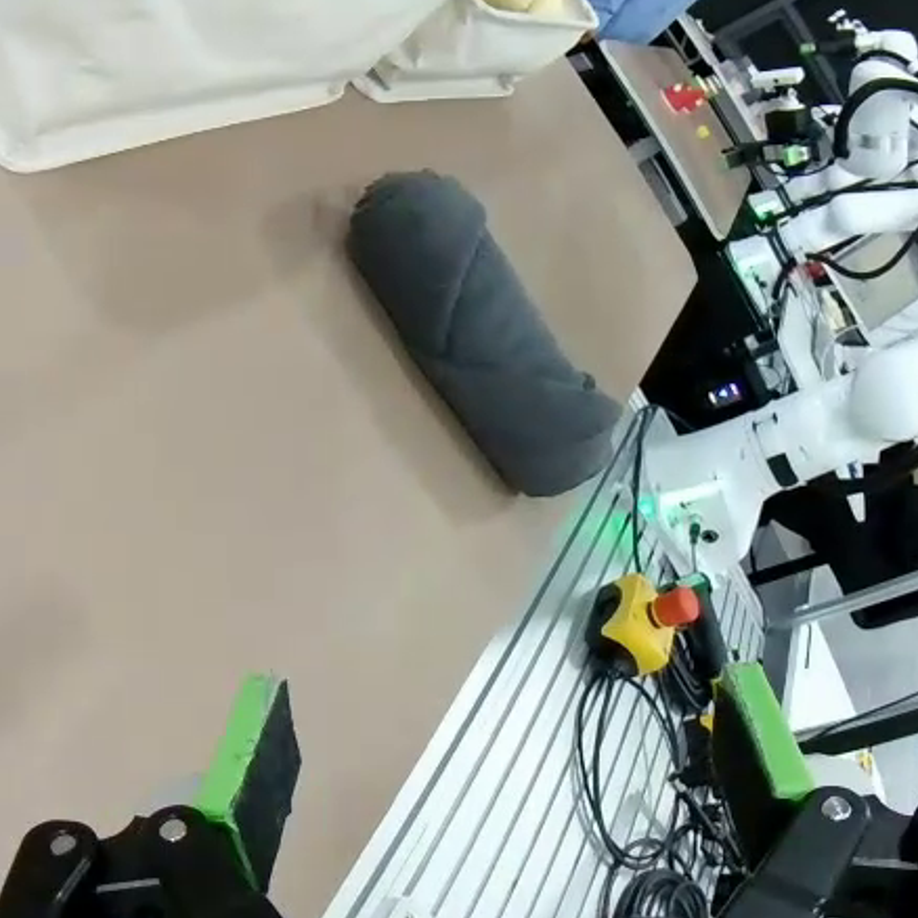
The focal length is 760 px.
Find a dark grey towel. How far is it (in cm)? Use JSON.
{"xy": [422, 248], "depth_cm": 39.3}
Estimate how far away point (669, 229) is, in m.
1.004
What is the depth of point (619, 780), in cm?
70.5
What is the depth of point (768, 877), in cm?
8.5
